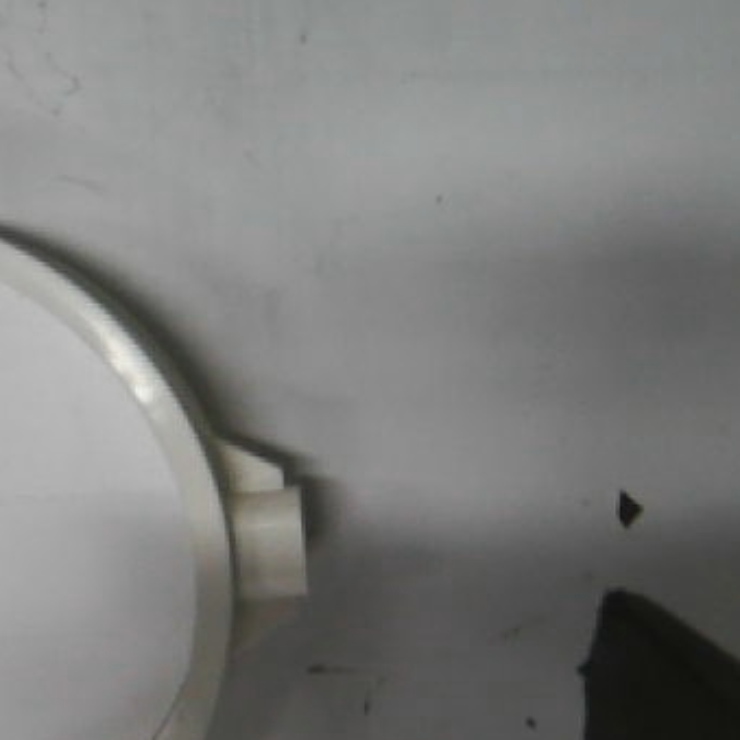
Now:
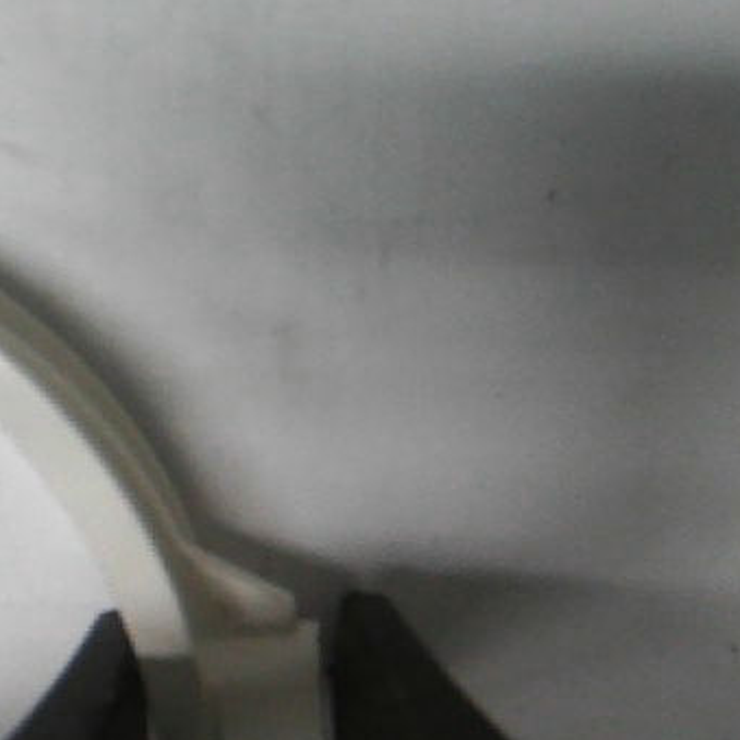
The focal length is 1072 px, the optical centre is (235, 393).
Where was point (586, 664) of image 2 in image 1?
[485, 517]
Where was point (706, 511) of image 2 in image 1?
[558, 406]
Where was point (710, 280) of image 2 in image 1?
[547, 250]
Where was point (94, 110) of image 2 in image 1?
[142, 158]
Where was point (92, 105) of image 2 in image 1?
[141, 155]
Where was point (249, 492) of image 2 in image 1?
[250, 405]
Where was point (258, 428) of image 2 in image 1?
[255, 362]
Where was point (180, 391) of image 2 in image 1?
[202, 339]
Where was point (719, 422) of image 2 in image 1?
[561, 345]
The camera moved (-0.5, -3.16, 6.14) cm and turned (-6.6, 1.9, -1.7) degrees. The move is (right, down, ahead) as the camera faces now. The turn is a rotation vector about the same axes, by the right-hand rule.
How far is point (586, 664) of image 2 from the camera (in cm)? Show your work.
In image 1: (485, 517)
Lens distortion: small
Without the rotation = (485, 517) rotated by (6.6, -1.9, 1.7) degrees = (444, 399)
Parallax in y = 399 - 664 = -265 px
Pixels from centre = 399 - 393 = 6 px
Depth = (focal length * move down - pixels from centre * move ahead) / parallax = (1072 * (-3.16) - 6 * 6.14) / (-265) = (-3387.52 - 36.84) / (-265) = -3424.36 / (-265) = 12.9 cm
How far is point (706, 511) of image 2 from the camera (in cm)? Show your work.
In image 1: (558, 406)
Lens distortion: small
Without the rotation = (558, 406) rotated by (6.6, -1.9, 1.7) degrees = (522, 292)
Parallax in y = 292 - 511 = -219 px
Pixels from centre = 292 - 393 = -101 px
Depth = (focal length * move down - pixels from centre * move ahead) / parallax = (1072 * (-3.16) - (-101) * 6.14) / (-219) = (-3387.52 - (-620.14)) / (-219) = -2767.38 / (-219) = 12.6 cm
